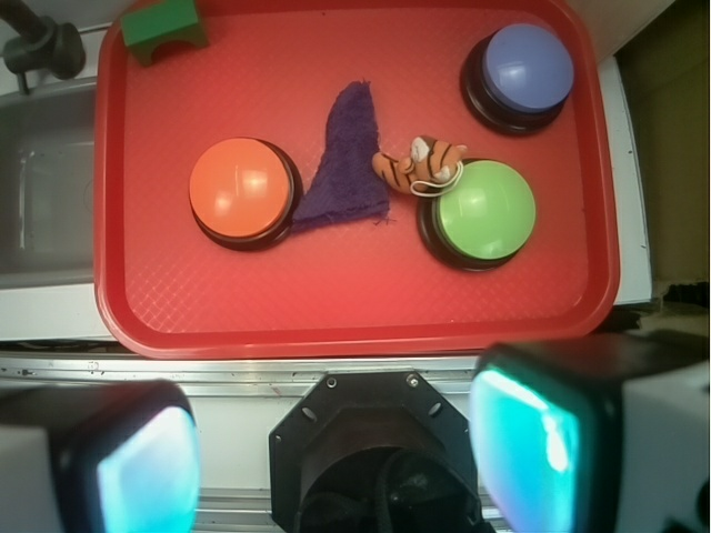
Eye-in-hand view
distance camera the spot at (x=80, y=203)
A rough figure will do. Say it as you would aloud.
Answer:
twenty-nine centimetres
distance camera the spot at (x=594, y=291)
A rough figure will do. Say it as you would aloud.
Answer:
twenty-eight centimetres
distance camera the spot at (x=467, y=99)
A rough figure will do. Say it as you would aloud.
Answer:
twenty-nine centimetres
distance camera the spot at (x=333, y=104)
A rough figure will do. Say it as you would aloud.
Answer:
twenty-eight centimetres
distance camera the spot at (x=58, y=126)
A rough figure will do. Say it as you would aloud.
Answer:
thirty centimetres
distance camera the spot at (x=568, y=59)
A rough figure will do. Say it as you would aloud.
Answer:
twenty-six centimetres
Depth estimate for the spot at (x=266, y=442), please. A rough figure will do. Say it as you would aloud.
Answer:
twenty-eight centimetres
